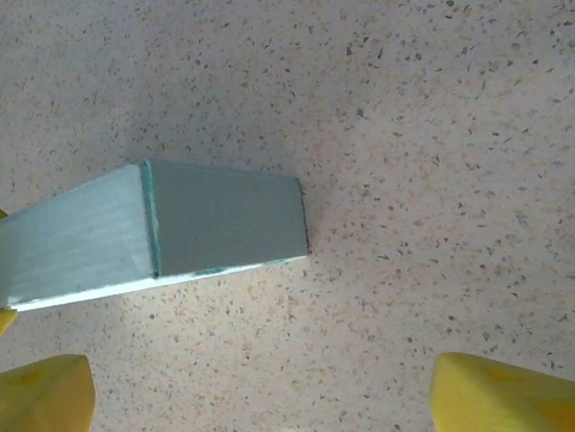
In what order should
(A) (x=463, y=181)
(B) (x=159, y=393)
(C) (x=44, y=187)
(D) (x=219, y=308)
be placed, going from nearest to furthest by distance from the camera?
1. (A) (x=463, y=181)
2. (D) (x=219, y=308)
3. (B) (x=159, y=393)
4. (C) (x=44, y=187)

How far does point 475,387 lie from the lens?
0.079m

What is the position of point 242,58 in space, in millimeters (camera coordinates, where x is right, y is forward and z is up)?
(-26, 259, 89)

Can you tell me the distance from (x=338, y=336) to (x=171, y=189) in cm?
11.6

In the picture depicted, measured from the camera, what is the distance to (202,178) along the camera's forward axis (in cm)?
17.8

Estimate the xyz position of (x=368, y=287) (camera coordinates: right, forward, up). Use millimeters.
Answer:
(37, 222, -33)

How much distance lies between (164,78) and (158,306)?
14.5 cm

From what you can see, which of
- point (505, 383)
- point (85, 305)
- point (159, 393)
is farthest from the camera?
point (85, 305)

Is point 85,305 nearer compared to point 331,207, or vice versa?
point 331,207

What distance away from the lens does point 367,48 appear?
0.221m

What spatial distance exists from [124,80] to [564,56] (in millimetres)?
254

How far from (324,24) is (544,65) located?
101mm

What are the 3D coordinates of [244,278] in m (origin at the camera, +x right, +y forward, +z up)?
(-0.024, 0.259, -0.034)

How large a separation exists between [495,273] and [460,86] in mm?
78

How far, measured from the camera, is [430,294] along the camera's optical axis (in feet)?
0.681

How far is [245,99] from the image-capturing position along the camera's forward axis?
0.258m

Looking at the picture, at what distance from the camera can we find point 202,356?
0.275 meters

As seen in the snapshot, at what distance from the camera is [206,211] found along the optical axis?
176 millimetres

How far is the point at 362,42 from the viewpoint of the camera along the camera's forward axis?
223 millimetres

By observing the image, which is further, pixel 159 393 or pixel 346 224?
pixel 159 393

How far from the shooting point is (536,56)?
18.6cm

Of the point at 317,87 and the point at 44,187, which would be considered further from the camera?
the point at 44,187

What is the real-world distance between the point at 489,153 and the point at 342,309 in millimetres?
96
